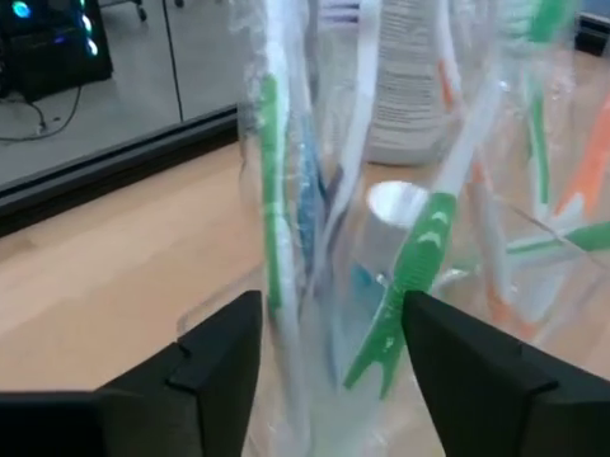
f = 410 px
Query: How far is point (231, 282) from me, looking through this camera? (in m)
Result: Estimated at 0.218 metres.
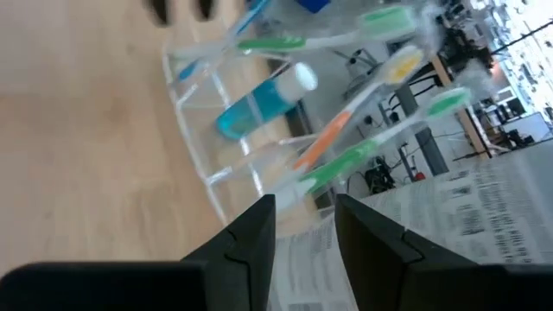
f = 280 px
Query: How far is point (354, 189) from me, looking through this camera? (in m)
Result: Estimated at 2.161 metres.
